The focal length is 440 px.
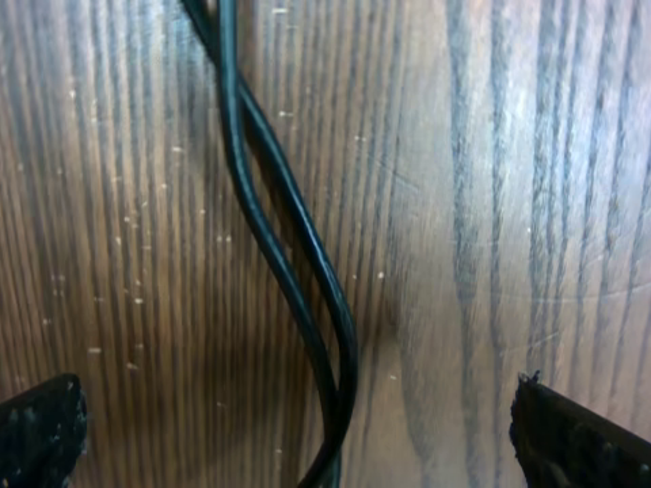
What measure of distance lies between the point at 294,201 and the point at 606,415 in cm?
12.4

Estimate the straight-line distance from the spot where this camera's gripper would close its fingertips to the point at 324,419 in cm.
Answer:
3.9

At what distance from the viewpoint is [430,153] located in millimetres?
112

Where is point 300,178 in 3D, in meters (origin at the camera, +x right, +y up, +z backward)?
(-0.006, 0.016, -0.110)

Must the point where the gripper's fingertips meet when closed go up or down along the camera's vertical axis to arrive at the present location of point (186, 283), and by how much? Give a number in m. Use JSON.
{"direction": "up", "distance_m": 0.023}

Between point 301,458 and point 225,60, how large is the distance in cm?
11.7

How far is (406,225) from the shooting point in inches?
4.60

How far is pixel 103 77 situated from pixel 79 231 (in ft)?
0.12

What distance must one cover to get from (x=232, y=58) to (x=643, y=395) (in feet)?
0.52

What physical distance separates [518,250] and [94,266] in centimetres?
11.3

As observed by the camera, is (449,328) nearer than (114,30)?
No

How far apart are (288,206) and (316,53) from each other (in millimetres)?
36

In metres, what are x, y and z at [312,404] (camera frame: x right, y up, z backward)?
(-0.004, -0.048, -0.131)

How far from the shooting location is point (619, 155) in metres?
0.12

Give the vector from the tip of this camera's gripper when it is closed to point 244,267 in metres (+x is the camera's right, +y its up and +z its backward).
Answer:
(-0.016, 0.028, -0.021)

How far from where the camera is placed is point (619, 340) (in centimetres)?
13.6

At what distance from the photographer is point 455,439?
14.2 cm

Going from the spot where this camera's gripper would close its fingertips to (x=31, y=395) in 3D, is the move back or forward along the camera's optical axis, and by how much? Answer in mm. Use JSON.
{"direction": "back", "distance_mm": 18}

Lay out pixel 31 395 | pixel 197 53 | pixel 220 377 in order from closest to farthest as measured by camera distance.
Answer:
pixel 31 395
pixel 197 53
pixel 220 377

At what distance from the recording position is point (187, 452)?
13.2 centimetres

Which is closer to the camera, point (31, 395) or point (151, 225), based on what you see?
point (31, 395)

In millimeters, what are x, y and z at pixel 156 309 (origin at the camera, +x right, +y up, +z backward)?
(-46, -18, -116)

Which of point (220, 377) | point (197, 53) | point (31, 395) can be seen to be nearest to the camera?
point (31, 395)

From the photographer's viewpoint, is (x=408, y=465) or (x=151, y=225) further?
(x=408, y=465)

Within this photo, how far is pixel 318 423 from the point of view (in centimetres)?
13.4

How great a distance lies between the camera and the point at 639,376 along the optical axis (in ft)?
0.47

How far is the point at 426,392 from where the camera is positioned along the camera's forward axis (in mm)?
135
